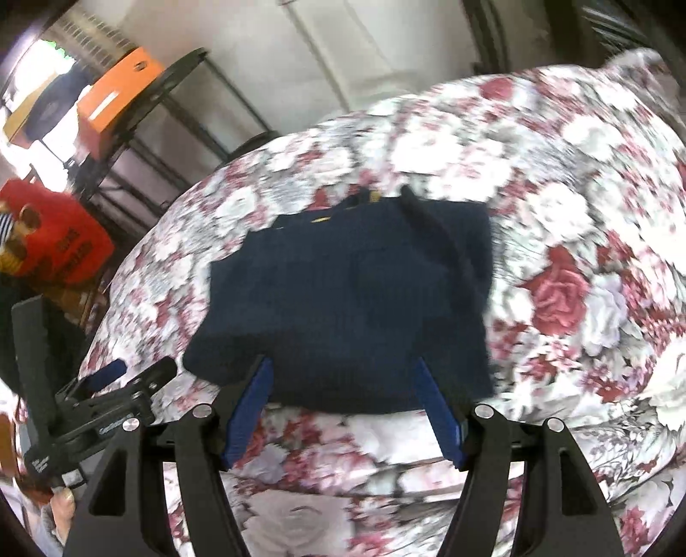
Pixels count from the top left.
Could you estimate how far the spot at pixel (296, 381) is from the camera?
9 inches.

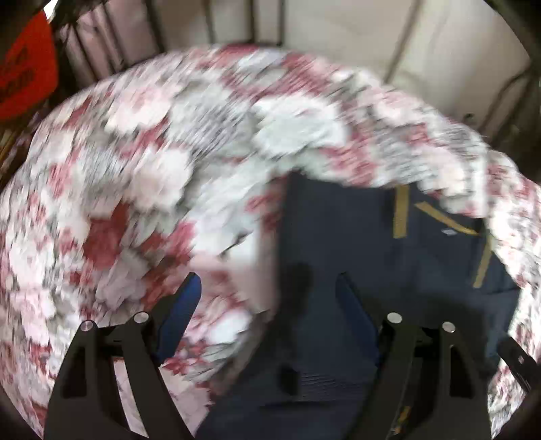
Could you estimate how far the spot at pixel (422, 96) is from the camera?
18 inches.

